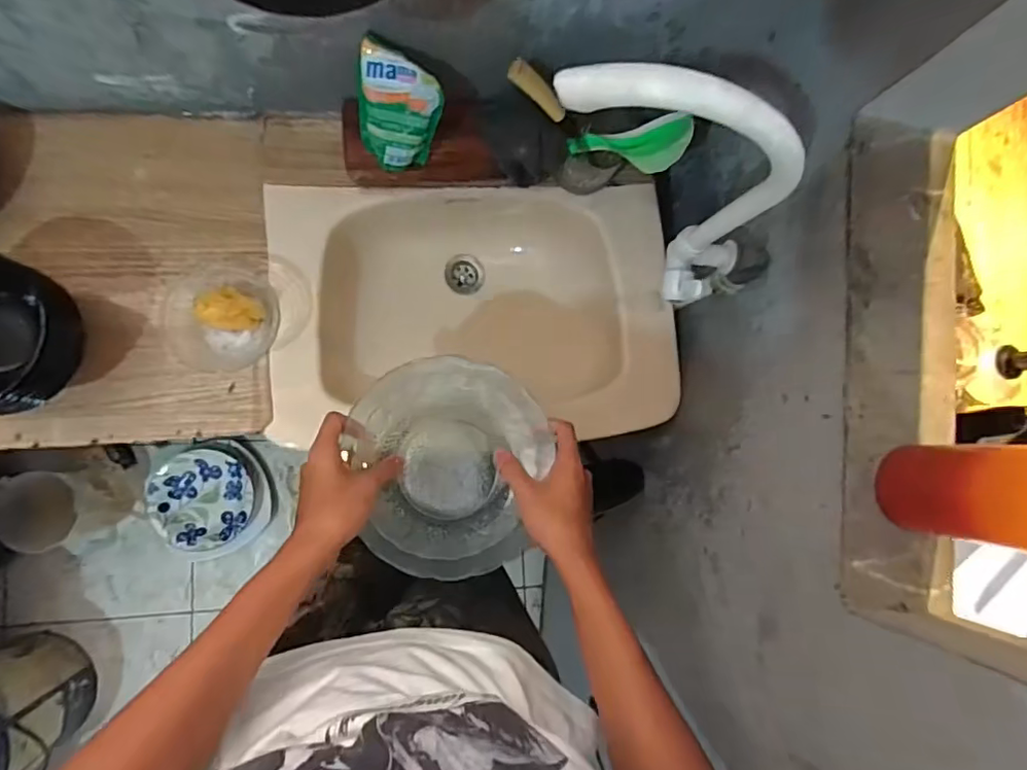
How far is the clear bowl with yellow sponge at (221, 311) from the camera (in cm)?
66.9
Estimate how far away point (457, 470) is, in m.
0.562
